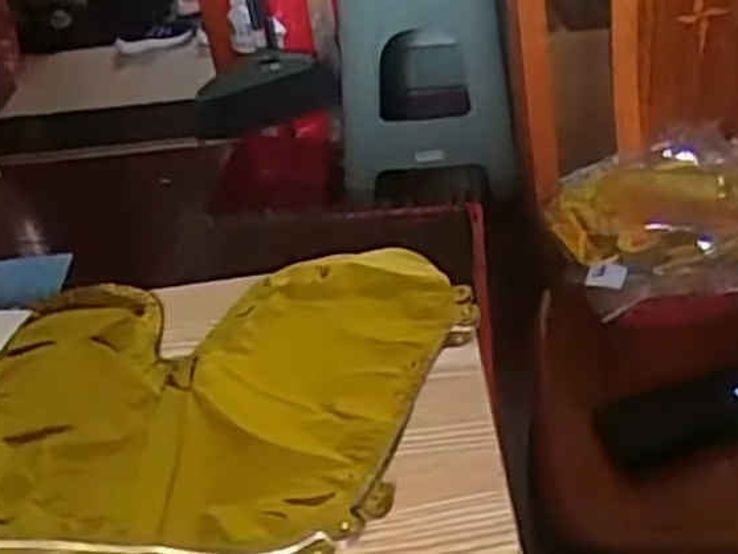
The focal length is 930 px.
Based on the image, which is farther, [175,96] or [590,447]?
[175,96]

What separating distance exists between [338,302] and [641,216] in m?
0.57

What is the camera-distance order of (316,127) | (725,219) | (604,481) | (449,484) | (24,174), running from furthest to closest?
1. (24,174)
2. (316,127)
3. (604,481)
4. (725,219)
5. (449,484)

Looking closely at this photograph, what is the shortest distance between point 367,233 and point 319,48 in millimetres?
1055

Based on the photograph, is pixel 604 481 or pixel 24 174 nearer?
pixel 604 481

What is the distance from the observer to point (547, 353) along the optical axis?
3.724ft

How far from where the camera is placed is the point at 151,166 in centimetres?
257.0

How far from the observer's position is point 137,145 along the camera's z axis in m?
2.54

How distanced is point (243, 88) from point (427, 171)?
1.469ft

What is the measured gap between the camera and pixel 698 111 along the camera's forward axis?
3.596 feet

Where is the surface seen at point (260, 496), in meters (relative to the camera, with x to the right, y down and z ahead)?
(-0.053, 0.106, 0.452)

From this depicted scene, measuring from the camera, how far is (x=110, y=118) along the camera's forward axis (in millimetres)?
2675

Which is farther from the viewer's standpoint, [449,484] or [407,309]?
[407,309]

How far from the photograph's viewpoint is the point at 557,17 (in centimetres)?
177.5

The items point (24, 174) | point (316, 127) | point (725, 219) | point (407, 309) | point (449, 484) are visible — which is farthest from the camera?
point (24, 174)

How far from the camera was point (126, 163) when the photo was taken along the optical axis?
2.52 m

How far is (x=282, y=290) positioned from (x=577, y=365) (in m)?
0.66

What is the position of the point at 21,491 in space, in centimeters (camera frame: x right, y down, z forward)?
(-17.2, 10.6, 46.9)

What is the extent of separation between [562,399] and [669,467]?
10.80 inches

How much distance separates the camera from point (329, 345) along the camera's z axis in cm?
52.5

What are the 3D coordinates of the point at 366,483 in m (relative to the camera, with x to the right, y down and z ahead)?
(-0.001, 0.100, 0.450)

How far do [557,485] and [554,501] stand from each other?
23mm

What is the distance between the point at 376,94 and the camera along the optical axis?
2.03 m
